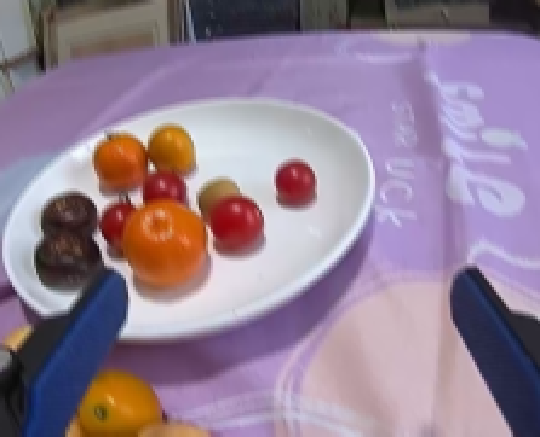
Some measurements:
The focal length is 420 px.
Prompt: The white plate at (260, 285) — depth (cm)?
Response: Somewhere near 22.8 cm.

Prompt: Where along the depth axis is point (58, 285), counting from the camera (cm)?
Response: Looks like 23.0 cm.

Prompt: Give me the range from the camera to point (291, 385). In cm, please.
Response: Looks like 18.6 cm.

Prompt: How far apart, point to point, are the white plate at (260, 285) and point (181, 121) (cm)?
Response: Estimated: 19.9 cm.

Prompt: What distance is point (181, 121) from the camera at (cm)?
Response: Depth: 36.5 cm.

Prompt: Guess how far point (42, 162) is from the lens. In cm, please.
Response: Roughly 41.0 cm from the viewpoint.

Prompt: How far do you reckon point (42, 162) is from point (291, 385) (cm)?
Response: 36.8 cm or so.

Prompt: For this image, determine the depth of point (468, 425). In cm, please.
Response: Roughly 15.3 cm.

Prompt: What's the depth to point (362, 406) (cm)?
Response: Around 17.2 cm.

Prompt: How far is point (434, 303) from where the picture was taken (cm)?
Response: It's about 21.0 cm away.

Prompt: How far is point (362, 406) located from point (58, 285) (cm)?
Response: Best guess: 18.2 cm.

